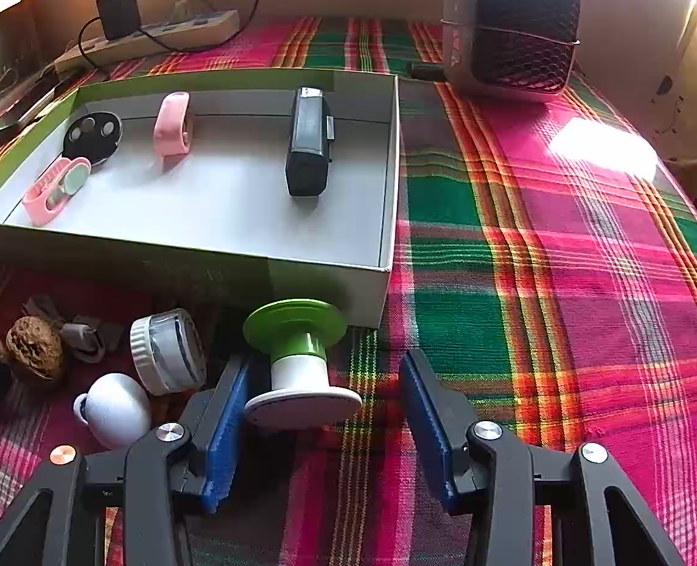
* **the heater at (515, 22) compared to the power strip at (150, 37), nearer:** heater
* **the green-and-white spool at (297, 375) camera distance (inches):** 3.9
* **distance camera to the white knob at (115, 408) (inches):** 3.7
* **straight-line distance the green-and-white spool at (297, 375) to the heater at (515, 22) (inches):** 10.6
* **the power strip at (150, 37) distance from the white jar at (168, 352) (inches):** 15.9
* **nearest pick (the white jar at (168, 352), the spot at (637, 227)):** white jar at (168, 352)
